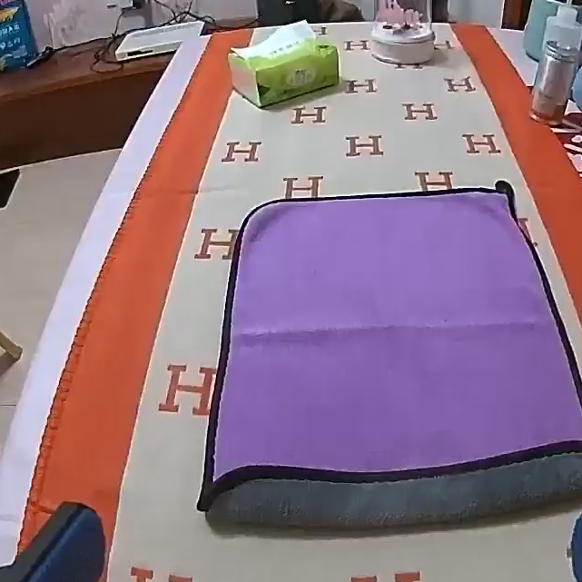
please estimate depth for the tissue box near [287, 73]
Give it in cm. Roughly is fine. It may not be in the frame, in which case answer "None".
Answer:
70
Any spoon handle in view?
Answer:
No.
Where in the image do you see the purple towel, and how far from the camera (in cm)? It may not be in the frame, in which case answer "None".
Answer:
[391, 335], 46 cm
